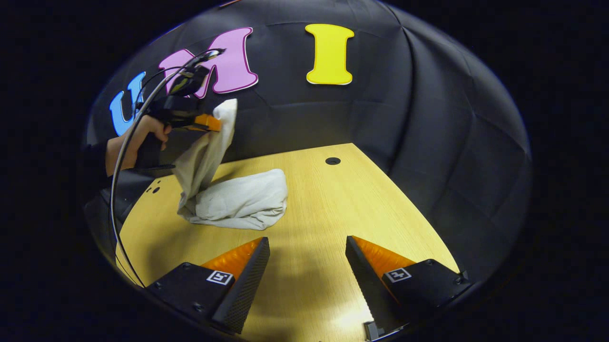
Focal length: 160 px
1. How far apart, point to point, are the heaped trousers near (242, 199) and the table near (333, 204)?
Approx. 22.8 cm.
2. How far apart, point to point, are the spot at pixel (311, 219) and the spot at pixel (251, 178)?
Approx. 23.4 cm.
3. How far apart, point to point, are the spot at pixel (259, 140) and the spot at pixel (288, 70)?
Approx. 32.0 cm.
4. How far apart, point to point, are the spot at pixel (372, 133) and the spot at pixel (314, 271)?
Approx. 60.3 cm.
5. What's the depth of the spot at pixel (372, 133) in this frame?
Approx. 58.7 cm.
6. Compared to the heaped trousers near (242, 199), how much farther from the lens is the spot at pixel (259, 140)?
Approx. 19.9 cm.
